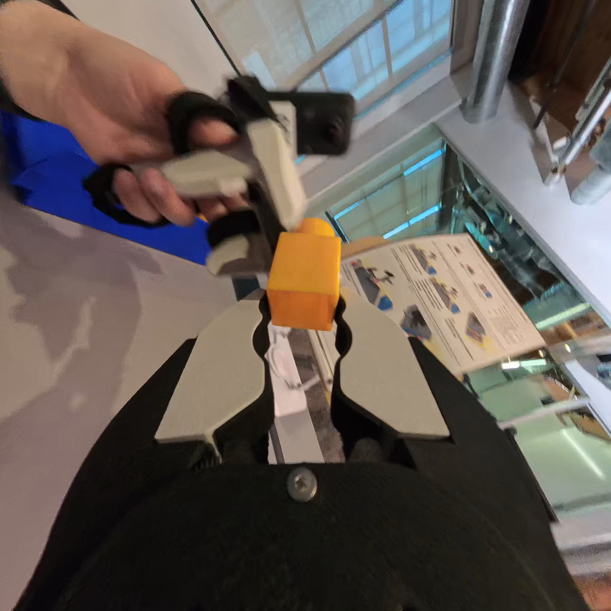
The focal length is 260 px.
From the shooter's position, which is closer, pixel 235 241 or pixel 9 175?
pixel 235 241

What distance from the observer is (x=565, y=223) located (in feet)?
7.39

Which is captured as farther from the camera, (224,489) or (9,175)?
(9,175)

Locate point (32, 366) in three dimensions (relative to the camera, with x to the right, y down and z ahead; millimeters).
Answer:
(-235, 52, 221)

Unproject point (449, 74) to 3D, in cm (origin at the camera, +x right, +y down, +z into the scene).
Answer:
(163.9, -262.8, 291.8)

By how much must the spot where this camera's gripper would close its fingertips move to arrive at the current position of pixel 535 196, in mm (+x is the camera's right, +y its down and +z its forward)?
(2158, -1016, 2260)

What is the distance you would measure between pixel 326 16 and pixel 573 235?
2.87 m

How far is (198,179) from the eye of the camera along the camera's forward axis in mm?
114

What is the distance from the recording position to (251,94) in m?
0.13

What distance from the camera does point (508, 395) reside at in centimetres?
384.8

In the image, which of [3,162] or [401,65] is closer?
[3,162]

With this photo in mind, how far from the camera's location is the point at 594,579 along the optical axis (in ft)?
5.77

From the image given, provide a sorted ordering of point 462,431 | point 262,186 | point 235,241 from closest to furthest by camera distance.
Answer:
1. point 462,431
2. point 262,186
3. point 235,241

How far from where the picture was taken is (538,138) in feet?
8.22

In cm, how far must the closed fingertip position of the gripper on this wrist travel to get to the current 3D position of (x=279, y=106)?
15.3

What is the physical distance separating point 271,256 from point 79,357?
23.5cm

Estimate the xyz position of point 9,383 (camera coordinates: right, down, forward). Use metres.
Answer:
(-0.236, 0.062, 0.204)

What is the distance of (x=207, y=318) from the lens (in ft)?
1.47

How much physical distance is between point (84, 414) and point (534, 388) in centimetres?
497.1

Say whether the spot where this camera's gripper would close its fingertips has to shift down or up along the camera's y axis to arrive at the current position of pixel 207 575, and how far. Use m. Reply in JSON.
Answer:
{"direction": "down", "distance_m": 0.048}

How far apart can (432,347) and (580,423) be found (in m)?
4.67

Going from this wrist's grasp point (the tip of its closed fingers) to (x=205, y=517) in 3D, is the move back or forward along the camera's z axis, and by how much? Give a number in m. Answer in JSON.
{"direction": "back", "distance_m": 0.100}

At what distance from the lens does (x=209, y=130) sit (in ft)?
0.41

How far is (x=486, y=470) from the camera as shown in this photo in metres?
0.06

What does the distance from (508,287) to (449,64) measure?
11.201ft

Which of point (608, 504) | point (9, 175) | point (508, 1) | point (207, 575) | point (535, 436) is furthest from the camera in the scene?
point (535, 436)

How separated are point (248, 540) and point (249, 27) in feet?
10.44
